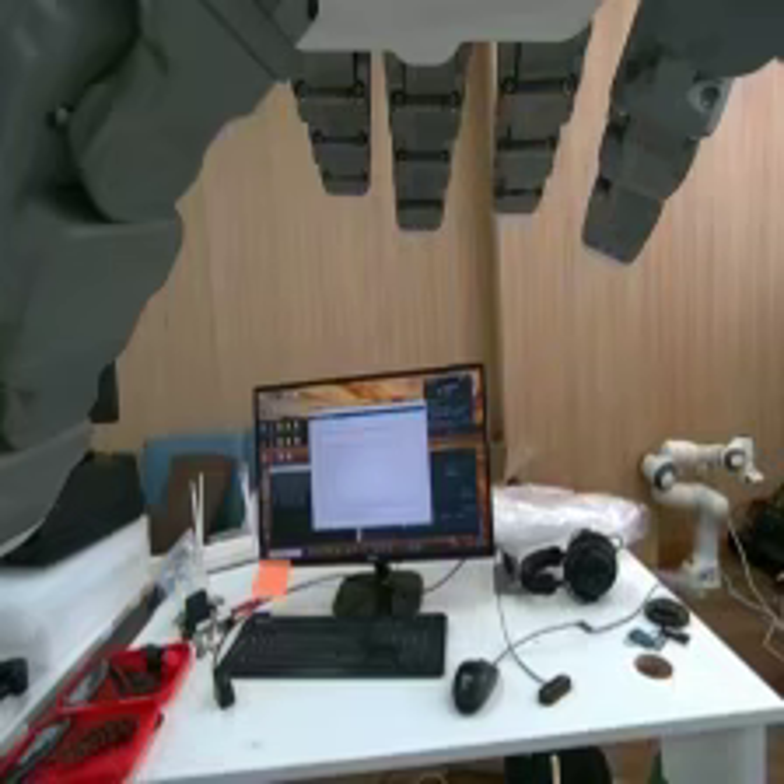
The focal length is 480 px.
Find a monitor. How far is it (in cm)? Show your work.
Location: (372, 470)
Endpoints: (261, 482), (488, 471)
Size in the image = √((488 − 261)² + (482 − 471)²) = 227 px
True size ≈ 52.1 cm
Distance from the camera = focal length × true size / size in the image = 480 × 52.1 / 227 = 110.2 cm
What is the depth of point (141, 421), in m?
2.647
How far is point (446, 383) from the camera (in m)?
1.068
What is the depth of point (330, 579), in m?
1.206
